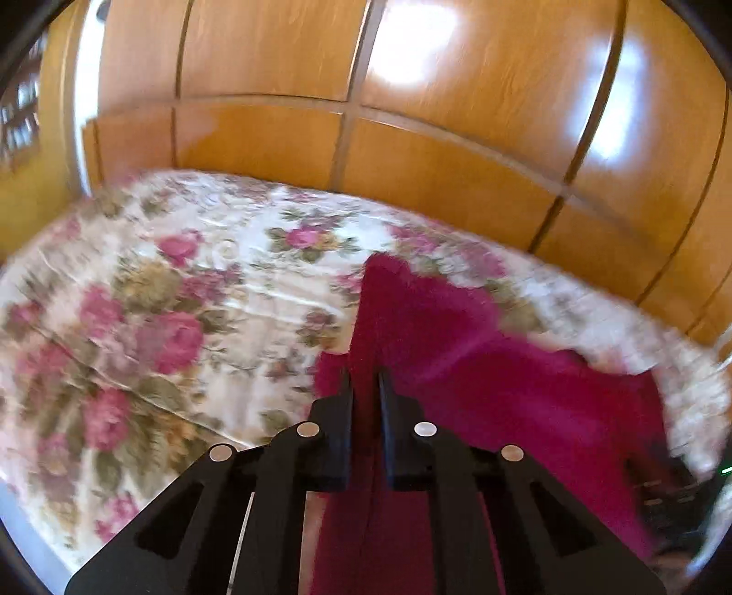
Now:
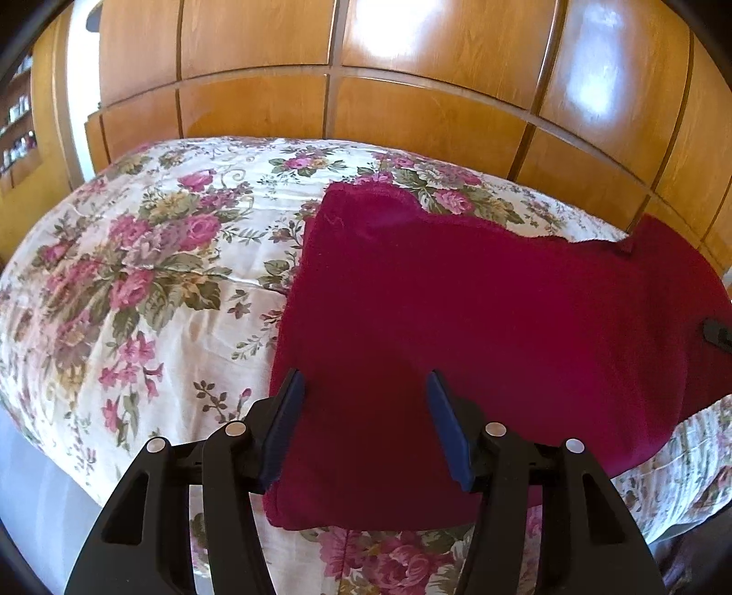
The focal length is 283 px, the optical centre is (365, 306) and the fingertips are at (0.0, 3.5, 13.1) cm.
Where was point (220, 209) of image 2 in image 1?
[205, 308]
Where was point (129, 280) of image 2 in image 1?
[103, 404]
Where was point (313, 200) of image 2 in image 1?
[319, 307]
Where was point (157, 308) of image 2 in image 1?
[140, 465]
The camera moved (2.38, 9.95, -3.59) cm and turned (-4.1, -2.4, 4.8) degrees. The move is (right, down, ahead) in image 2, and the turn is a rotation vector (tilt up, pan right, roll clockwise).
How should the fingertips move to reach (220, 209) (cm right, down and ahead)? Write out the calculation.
Same point in image 1: (205, 308)
Lens distortion: too large to triangulate
Depth ≈ 25.7 cm
Right of the camera ≈ -15.3 cm
Down from the camera ≈ -10.2 cm
Offset = (right, down, depth) - fingertips = (-15.3, -10.2, 25.7) - (0.0, 3.5, 13.1) = (-15.3, -13.7, 12.6) cm
If I closed now, would that point be between the fingertips? no
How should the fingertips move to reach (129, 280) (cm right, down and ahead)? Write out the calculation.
Same point in image 1: (103, 404)
Lens distortion: too large to triangulate
Depth ≈ 18.0 cm
Right of the camera ≈ -20.4 cm
Down from the camera ≈ -2.2 cm
Offset = (right, down, depth) - fingertips = (-20.4, -2.2, 18.0) - (0.0, 3.5, 13.1) = (-20.4, -5.7, 4.9) cm
If I closed now, would that point be between the fingertips? no
